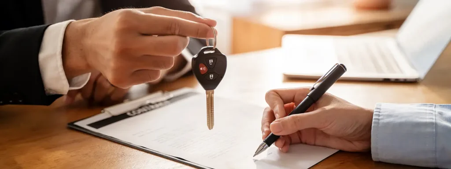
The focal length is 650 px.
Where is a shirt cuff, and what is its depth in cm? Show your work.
Position in the image: (56, 62)
Opposite edges: (50, 25), (62, 93)
Span in the image = √((62 - 50)² + (93 - 25)²) = 69 px
Physical span ≈ 7.6 cm
Distance = focal length · physical span / span in the image = 650 · 7.6 / 69 = 71.6 cm
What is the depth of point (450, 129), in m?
0.587
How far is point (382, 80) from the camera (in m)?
0.871
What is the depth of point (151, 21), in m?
0.613
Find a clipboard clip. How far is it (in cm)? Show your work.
Position in the image: (137, 104)
Opposite edges: (101, 112), (172, 94)
Span in the image = √((172 - 101)² + (112 - 94)²) = 73 px
Physical span ≈ 8.5 cm
Distance = focal length · physical span / span in the image = 650 · 8.5 / 73 = 75.7 cm
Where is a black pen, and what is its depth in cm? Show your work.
Position in the image: (308, 99)
Opposite edges: (254, 156), (342, 64)
Span in the image = √((342 - 254)² + (156 - 64)²) = 127 px
Physical span ≈ 12.4 cm
Distance = focal length · physical span / span in the image = 650 · 12.4 / 127 = 63.5 cm
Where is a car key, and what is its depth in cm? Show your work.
Position in the image: (209, 75)
Opposite edges: (210, 129), (213, 29)
Span in the image = √((213 - 210)² + (129 - 29)²) = 100 px
Physical span ≈ 9.6 cm
Distance = focal length · physical span / span in the image = 650 · 9.6 / 100 = 62.4 cm
